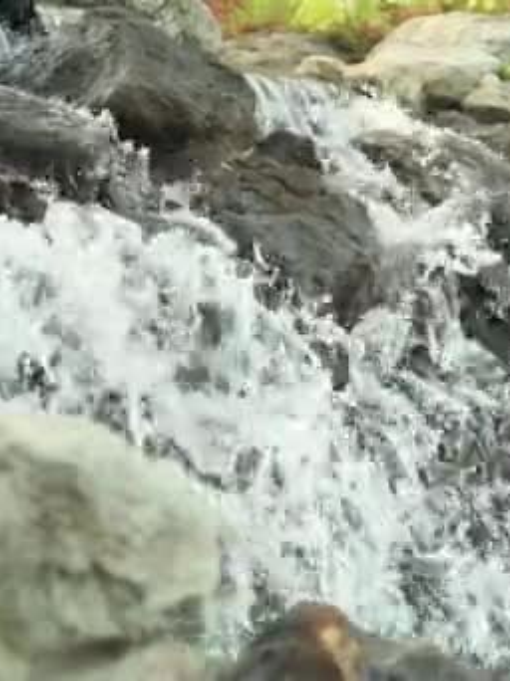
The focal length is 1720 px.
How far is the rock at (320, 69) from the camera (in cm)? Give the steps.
Endpoints: (294, 67), (346, 77)
Real span ≈ 30.9 cm
Span in the image = sqrt((346 - 294)^2 + (77 - 67)^2) = 53 px
Depth = focal length * real span / span in the image = 1720 * 30.9 / 53 = 1002.8 cm
